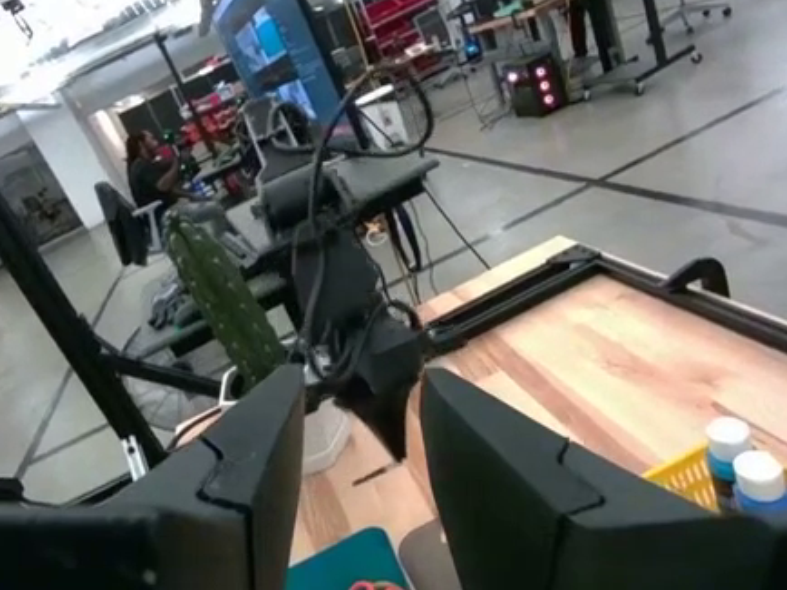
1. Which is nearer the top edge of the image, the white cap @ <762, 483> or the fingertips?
the fingertips
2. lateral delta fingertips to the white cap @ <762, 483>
right 29.6 cm
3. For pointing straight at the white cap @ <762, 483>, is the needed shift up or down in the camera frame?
down
